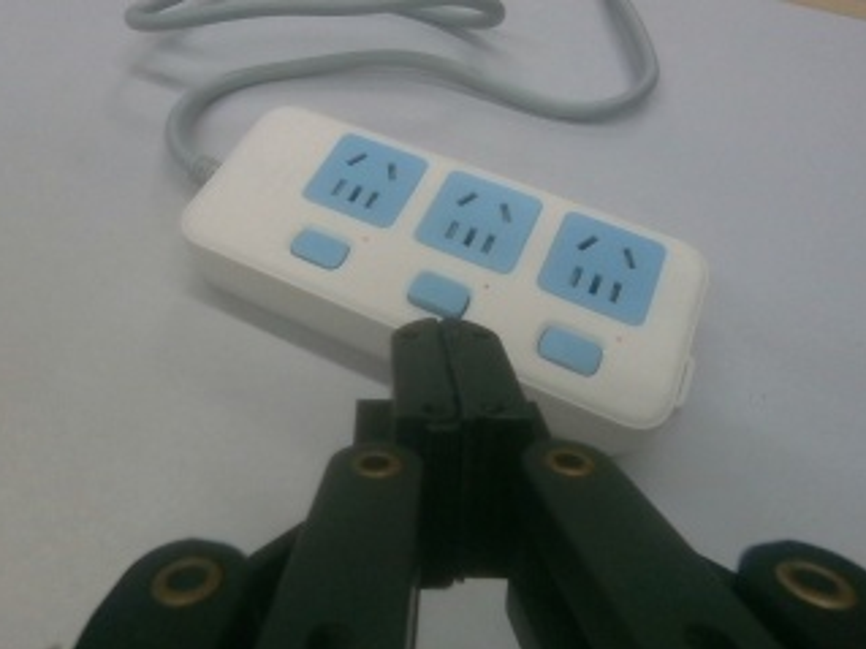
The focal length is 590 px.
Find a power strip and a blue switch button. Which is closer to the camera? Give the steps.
Power strip: at (356, 232), depth ≈ 19.1 cm
Blue switch button: at (566, 346), depth ≈ 17.1 cm
Comparison: 17.1 < 19.1
Closer to the camera: blue switch button
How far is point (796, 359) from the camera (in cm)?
20.0
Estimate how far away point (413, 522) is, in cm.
6.3
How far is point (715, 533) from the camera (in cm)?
17.4
